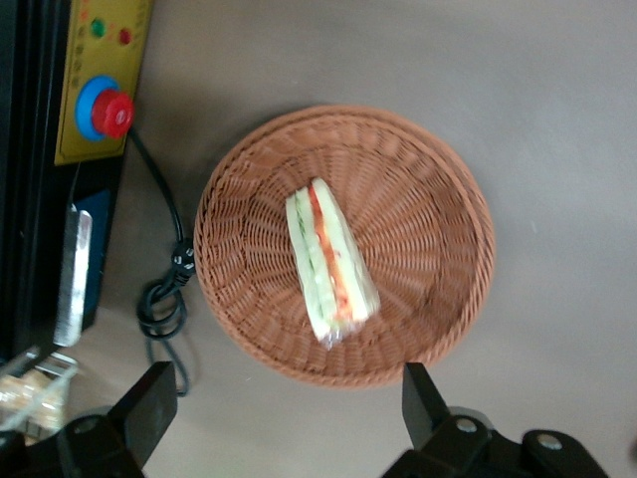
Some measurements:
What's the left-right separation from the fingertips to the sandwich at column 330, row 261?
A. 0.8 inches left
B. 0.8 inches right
B

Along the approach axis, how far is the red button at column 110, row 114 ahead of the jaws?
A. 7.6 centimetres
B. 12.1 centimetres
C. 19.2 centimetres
C

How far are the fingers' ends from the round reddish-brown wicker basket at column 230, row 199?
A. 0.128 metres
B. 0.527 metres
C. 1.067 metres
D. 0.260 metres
D

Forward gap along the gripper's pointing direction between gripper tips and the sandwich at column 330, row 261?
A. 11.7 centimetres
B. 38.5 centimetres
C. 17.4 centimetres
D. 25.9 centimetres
C

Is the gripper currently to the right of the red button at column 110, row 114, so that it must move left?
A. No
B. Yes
B

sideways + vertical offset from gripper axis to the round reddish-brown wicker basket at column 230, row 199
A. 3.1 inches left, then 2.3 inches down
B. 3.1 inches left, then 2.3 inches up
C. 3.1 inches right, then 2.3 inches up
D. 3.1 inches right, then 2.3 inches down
B

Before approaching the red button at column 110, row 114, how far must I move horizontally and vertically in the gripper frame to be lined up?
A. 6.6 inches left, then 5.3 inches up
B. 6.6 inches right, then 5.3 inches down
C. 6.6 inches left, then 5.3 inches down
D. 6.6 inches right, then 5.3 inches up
A

